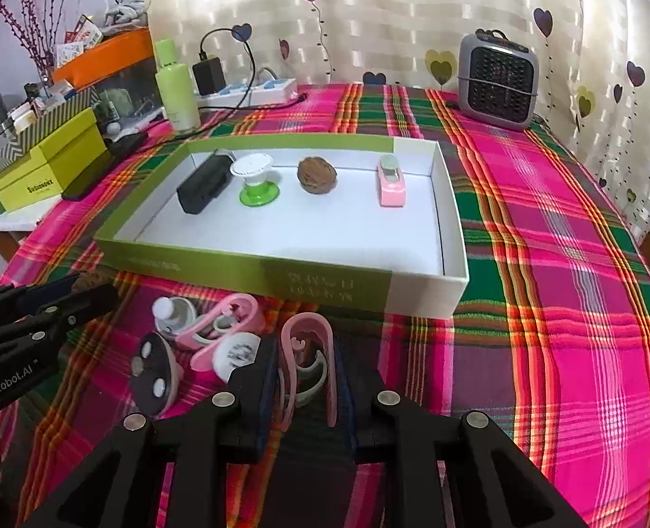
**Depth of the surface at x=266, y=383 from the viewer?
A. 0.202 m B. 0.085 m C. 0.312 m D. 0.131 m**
B.

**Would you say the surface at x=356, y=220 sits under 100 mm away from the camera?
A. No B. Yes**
A.

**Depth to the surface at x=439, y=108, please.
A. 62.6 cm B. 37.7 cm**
B.

